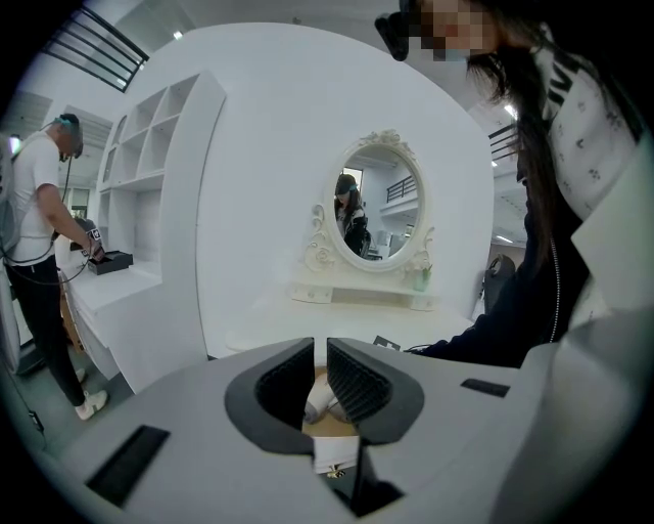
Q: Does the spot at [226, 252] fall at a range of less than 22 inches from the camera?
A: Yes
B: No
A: B
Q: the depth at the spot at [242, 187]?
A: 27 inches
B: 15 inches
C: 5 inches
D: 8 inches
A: A
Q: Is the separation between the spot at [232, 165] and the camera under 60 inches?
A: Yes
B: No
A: A
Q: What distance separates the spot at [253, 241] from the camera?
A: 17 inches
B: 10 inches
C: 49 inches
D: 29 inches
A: D
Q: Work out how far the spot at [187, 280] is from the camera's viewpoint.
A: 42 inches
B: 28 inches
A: B
